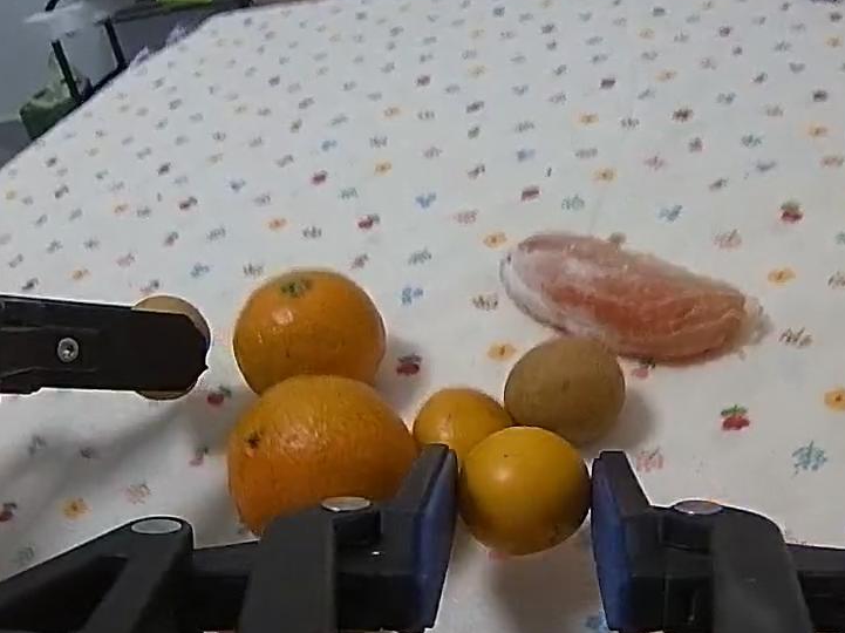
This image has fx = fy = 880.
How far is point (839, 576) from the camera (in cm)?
8.5
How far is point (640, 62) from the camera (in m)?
0.377
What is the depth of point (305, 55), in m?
0.455
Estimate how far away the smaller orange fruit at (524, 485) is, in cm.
13.8
